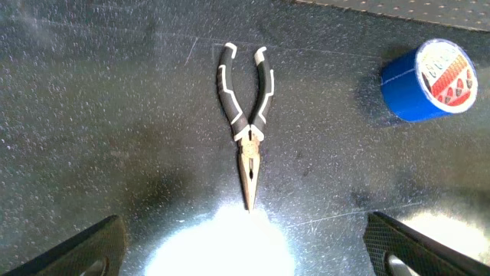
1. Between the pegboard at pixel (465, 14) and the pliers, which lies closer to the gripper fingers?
The pliers.
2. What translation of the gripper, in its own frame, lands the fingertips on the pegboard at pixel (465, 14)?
Right: 29.1 centimeters, up: 7.5 centimeters, forward: 33.3 centimeters.
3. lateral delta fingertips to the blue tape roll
Right: 19.5 centimeters.
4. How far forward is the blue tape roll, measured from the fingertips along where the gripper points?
21.0 centimeters.
